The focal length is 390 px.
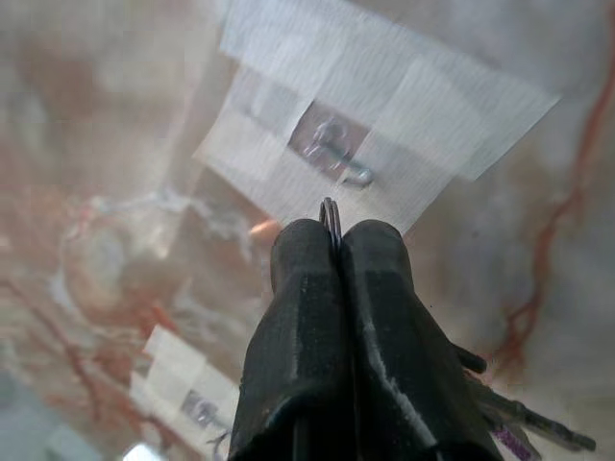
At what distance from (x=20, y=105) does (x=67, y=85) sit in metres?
0.050

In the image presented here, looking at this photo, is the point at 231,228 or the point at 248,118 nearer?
the point at 248,118

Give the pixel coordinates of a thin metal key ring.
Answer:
(330,207)

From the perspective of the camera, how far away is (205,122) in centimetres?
17.0

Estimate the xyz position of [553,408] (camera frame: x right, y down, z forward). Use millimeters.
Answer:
(98, 71, 155)

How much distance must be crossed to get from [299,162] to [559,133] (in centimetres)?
8.9

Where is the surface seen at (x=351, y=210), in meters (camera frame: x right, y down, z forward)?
(0.017, -0.008, 0.155)

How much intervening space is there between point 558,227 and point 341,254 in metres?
0.082

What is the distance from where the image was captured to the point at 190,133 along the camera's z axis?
0.176 meters

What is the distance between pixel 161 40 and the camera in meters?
0.163

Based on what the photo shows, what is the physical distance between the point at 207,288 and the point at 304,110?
0.385ft

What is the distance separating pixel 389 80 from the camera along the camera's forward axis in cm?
13.0

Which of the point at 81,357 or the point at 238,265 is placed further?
the point at 81,357

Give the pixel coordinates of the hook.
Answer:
[337,153]

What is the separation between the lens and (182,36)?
0.518 feet

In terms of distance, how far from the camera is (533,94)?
0.114 m

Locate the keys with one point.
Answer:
(525, 419)

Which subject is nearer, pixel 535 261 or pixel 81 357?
pixel 535 261

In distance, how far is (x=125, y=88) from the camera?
0.184 metres

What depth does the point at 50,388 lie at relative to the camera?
384mm
